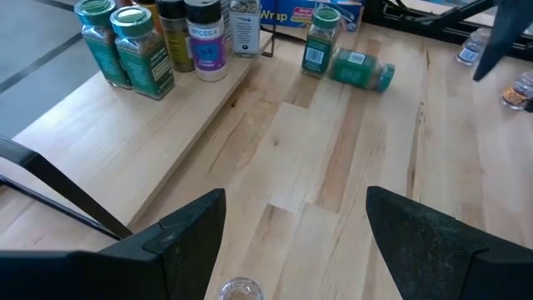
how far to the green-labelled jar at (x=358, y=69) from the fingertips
409 millimetres
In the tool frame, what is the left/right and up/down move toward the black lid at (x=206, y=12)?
86 millimetres left and 103 millimetres up
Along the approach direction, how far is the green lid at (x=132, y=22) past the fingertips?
229 millimetres
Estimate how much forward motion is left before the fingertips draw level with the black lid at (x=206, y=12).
263 millimetres
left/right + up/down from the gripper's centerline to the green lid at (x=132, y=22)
162 millimetres left and 90 millimetres up
